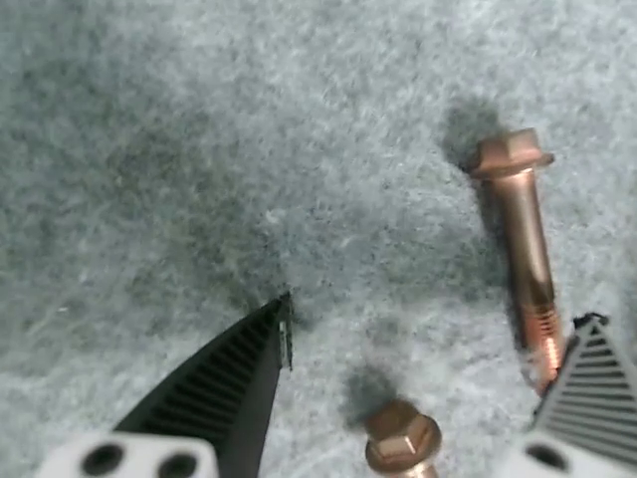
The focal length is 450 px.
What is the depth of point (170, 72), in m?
0.103
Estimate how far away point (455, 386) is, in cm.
11.6
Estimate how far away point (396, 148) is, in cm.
11.0
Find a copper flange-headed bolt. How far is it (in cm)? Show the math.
Location: (405, 437)
Opposite edges: (368, 438), (441, 438)
Size in pixels = 441 - 368 = 73 px
Physical size ≈ 1.7 cm
Distance from the camera = focal length × physical size / size in pixels = 450 × 1.7 / 73 = 10.5 cm
